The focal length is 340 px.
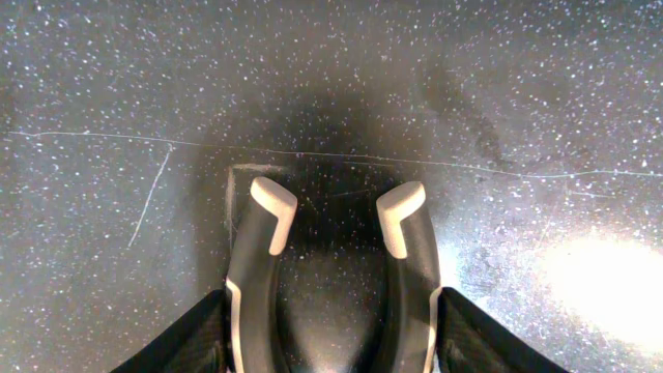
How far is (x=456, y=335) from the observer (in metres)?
0.077

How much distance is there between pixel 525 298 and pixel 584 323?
0.022 m

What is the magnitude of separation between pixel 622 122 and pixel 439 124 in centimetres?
5.4

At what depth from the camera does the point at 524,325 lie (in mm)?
105

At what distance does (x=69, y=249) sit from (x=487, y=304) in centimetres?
12.4

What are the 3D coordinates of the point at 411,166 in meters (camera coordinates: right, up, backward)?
(0.025, 0.006, -0.096)

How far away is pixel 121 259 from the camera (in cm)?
9.6

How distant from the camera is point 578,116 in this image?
9.7 centimetres

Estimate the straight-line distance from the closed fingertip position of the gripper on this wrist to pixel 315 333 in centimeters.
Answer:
1.0

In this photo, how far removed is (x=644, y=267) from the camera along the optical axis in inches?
4.08

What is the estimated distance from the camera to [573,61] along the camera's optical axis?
3.76 inches

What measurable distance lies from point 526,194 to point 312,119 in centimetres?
6.7

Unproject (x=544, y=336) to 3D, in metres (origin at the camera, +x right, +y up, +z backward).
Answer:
(0.070, -0.047, -0.106)

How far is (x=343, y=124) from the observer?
9.4 cm

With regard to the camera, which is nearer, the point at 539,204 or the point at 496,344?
the point at 496,344

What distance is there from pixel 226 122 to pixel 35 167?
5.5 centimetres

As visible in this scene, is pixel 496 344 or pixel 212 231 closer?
pixel 496 344

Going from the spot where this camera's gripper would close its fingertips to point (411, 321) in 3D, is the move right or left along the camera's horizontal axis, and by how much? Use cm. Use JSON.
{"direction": "right", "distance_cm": 2.2}

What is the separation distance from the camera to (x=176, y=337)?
6.4cm

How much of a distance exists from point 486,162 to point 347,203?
42mm

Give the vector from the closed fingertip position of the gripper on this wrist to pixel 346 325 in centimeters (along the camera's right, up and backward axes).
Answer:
(0.7, -0.6, -0.5)

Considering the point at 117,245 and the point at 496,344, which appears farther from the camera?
the point at 117,245

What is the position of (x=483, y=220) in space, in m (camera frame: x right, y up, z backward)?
(0.047, -0.010, -0.099)

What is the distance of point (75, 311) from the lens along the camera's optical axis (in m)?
0.098
